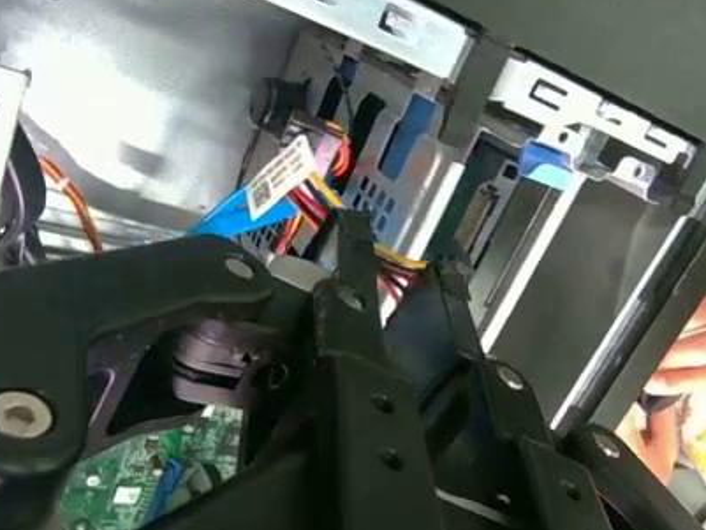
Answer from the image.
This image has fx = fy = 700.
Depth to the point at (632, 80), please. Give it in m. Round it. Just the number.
0.18
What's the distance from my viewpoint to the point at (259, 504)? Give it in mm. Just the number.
74
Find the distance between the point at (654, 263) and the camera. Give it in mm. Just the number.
234
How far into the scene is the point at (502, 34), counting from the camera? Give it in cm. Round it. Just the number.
16
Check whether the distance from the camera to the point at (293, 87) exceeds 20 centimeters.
Yes.
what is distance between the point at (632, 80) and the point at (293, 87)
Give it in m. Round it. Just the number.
0.15
